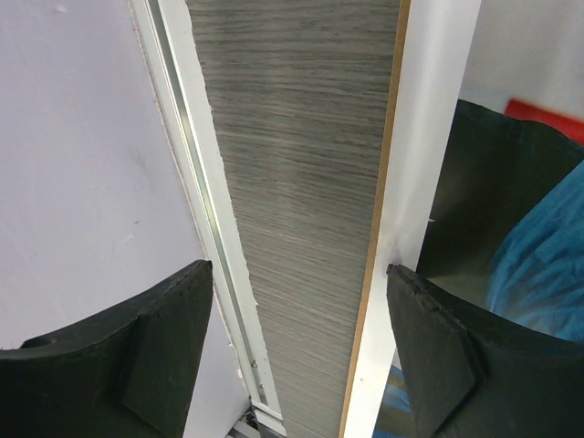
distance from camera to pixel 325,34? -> 11.7cm
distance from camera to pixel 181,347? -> 11.2cm
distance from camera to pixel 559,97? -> 9.3cm
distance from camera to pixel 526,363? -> 5.6cm
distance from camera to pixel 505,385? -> 6.2cm
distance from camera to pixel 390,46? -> 10.9cm
